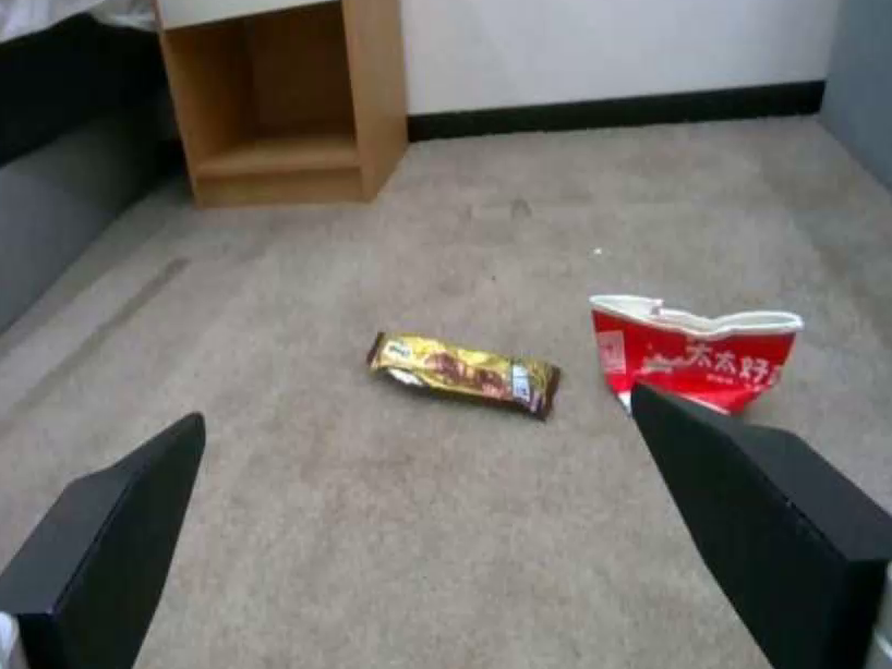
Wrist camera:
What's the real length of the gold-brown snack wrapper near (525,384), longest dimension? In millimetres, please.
202 mm
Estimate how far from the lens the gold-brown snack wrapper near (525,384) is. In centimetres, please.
54.8 cm
